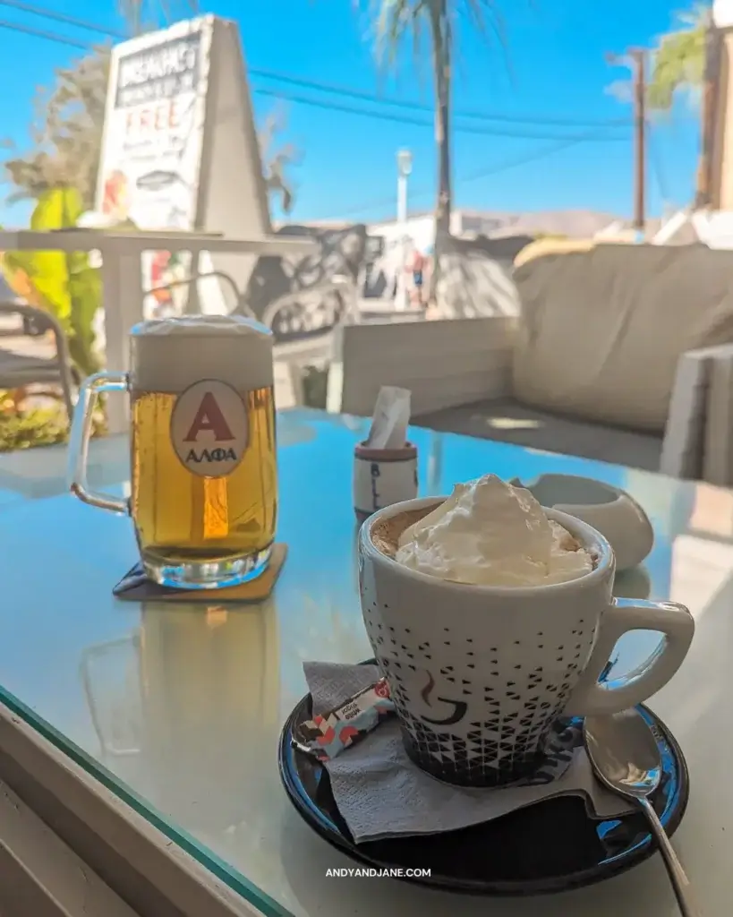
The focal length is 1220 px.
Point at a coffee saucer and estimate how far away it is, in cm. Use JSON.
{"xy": [500, 842], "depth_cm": 46.2}
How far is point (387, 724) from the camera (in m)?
0.532
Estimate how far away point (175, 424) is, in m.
0.663
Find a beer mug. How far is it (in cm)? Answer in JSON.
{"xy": [193, 448], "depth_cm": 66.1}
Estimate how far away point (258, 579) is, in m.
0.705
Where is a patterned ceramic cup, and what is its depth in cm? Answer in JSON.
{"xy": [505, 655], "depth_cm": 46.5}
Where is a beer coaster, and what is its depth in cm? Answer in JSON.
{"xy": [231, 594], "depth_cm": 68.2}
